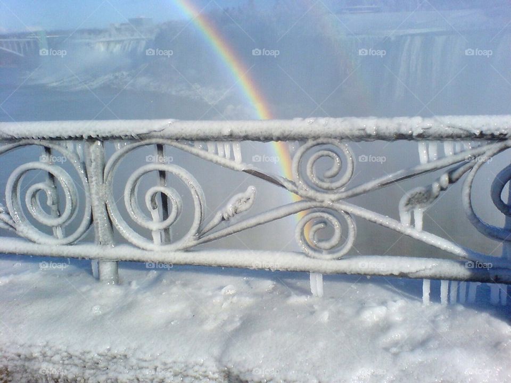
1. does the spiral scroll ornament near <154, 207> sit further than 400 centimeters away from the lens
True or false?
false
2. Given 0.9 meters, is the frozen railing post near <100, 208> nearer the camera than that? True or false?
false
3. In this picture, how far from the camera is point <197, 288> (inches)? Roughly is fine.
about 85 inches
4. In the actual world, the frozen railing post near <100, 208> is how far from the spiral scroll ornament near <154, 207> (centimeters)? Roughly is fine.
about 20 centimeters
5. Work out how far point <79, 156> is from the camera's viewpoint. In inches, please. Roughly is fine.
about 80 inches
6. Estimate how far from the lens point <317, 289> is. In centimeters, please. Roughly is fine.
about 206 centimeters
